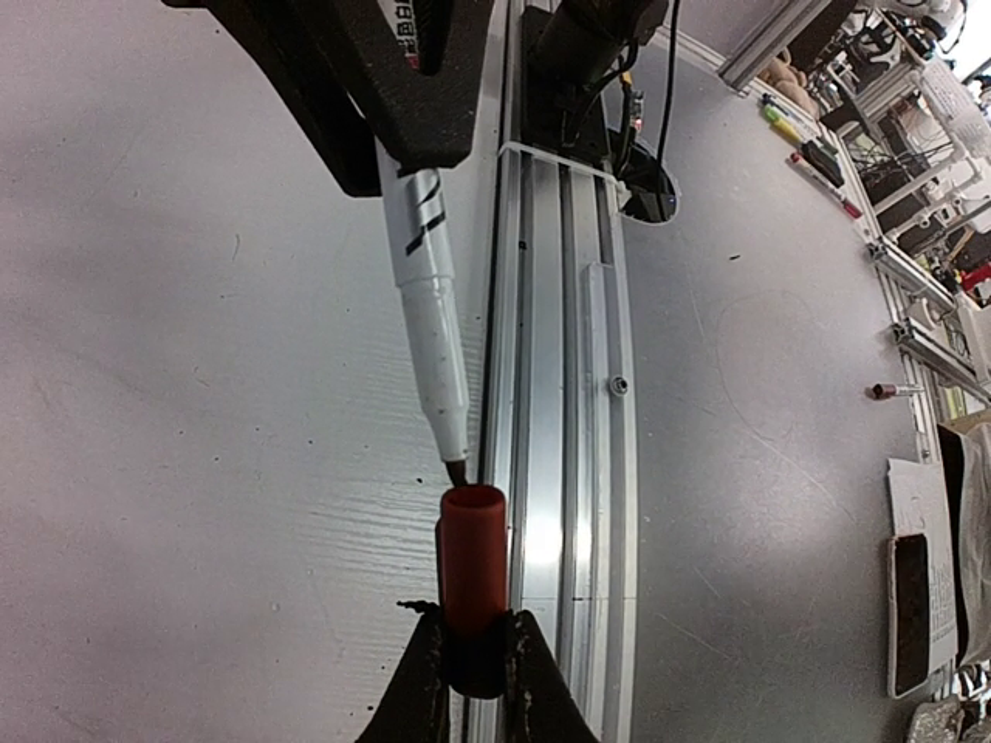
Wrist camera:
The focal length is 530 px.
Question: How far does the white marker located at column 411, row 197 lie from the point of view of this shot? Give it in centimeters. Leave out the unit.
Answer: 8.3

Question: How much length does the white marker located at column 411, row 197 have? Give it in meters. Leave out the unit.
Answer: 0.053

